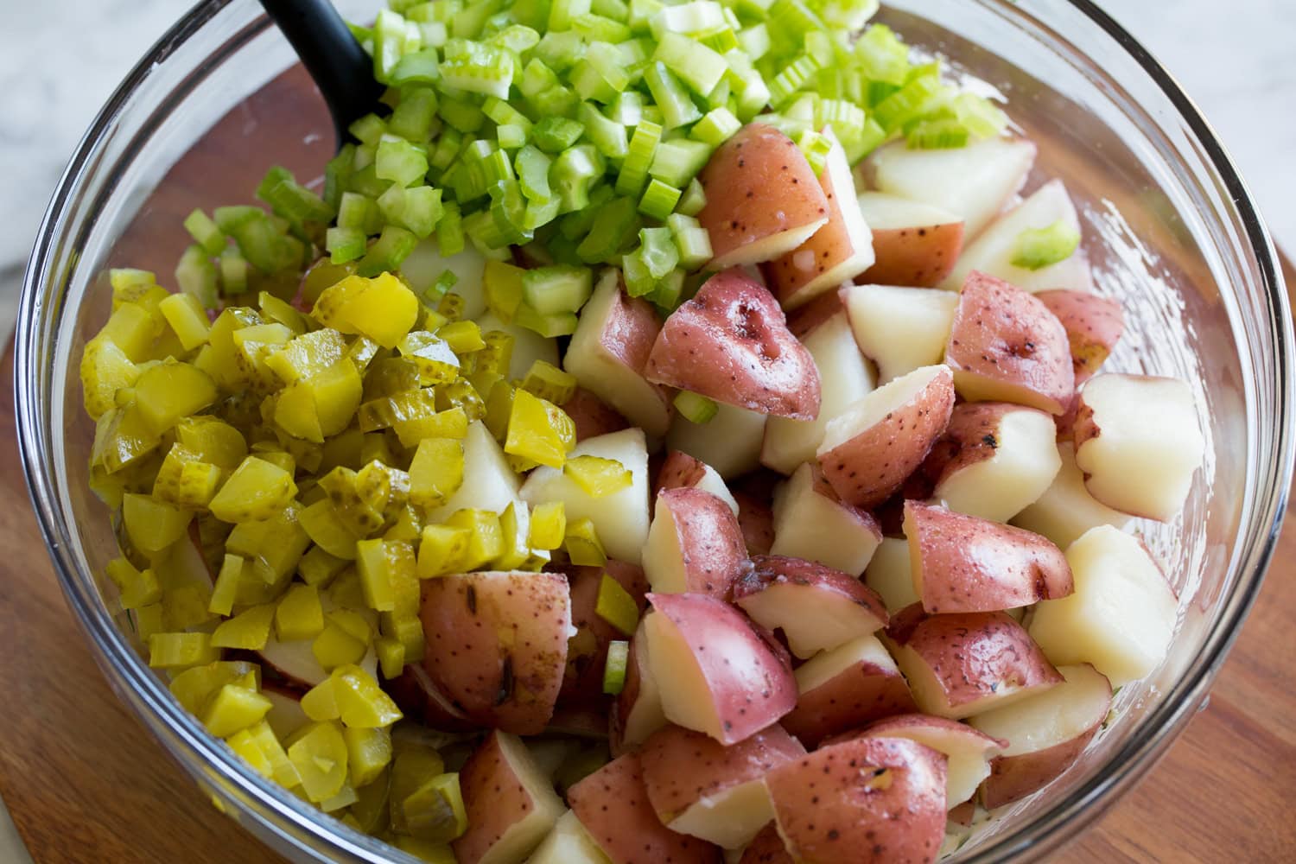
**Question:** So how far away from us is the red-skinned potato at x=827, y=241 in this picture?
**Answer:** About 35.5 cm.

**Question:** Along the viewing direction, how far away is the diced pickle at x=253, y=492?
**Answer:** About 32.2 cm.

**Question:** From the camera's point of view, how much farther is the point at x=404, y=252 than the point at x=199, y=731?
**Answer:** About 5.5 cm.

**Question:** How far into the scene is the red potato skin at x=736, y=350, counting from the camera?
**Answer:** About 33.6 cm.

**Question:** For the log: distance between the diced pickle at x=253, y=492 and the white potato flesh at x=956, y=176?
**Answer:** About 16.9 cm.

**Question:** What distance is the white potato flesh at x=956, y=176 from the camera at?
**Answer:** About 38.6 cm.

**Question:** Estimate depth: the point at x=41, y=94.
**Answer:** About 46.7 cm.

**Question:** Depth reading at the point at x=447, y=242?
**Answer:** About 36.0 cm.

